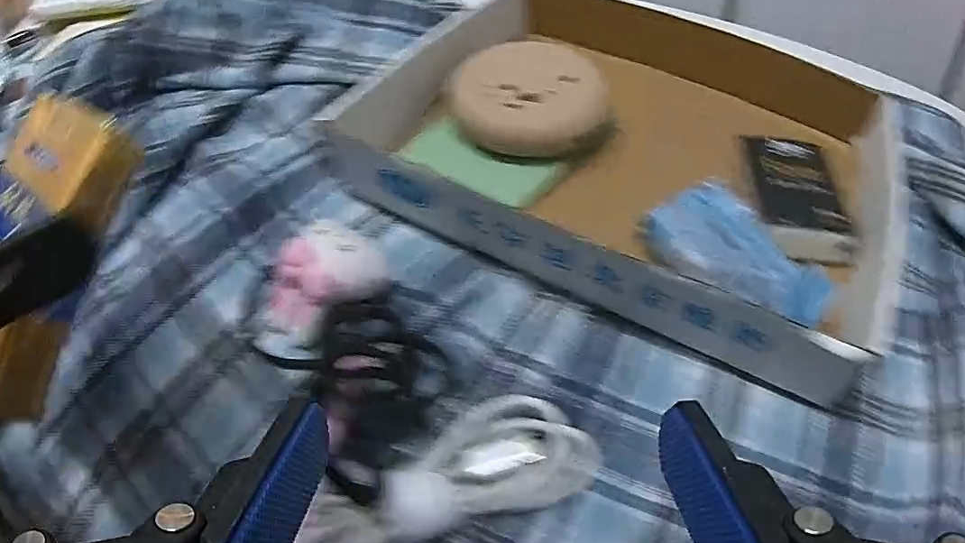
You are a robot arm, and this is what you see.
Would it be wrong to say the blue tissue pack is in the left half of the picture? Yes
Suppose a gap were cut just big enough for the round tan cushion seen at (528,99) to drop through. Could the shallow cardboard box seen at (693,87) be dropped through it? No
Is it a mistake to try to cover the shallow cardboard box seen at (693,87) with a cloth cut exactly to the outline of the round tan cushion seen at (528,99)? Yes
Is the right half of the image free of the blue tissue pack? No
